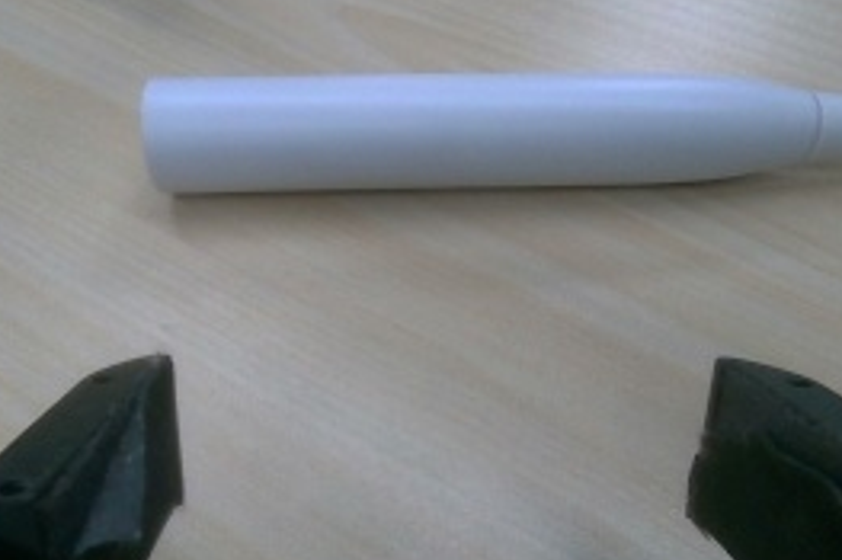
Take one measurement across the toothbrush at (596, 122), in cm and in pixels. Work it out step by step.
Actual size ~ 2.3 cm
Opposite edges: (596, 78), (598, 184)
Apparent size = sqrt((598 - 596)**2 + (184 - 78)**2) = 106 px
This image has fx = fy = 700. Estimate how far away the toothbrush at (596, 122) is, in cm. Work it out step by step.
Distance from the camera = focal length * actual size / apparent size = 700 * 2.3 / 106 = 15.2 cm
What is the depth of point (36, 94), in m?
0.190
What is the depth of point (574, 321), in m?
0.148
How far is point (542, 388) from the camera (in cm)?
14.1
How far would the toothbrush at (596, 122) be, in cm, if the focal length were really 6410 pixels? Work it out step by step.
Distance from the camera = focal length * actual size / apparent size = 6410 * 2.3 / 106 = 139.1 cm
